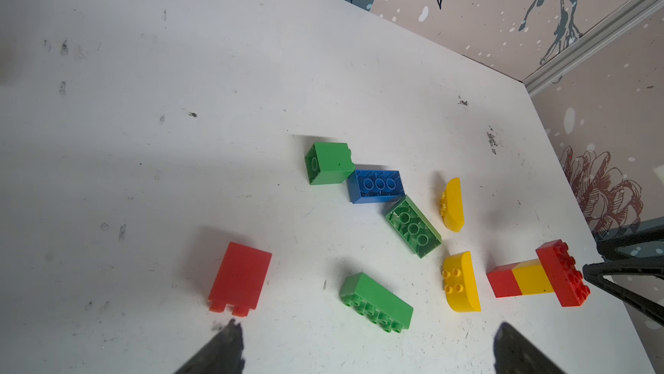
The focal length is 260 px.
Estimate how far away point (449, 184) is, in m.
0.351
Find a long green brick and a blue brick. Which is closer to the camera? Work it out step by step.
Long green brick: at (374, 301), depth ≈ 23.1 cm
Blue brick: at (372, 186), depth ≈ 29.2 cm
Compare the depths: 23.1 < 29.2
Closer to the camera: long green brick
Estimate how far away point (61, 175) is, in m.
0.179
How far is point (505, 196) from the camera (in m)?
0.472
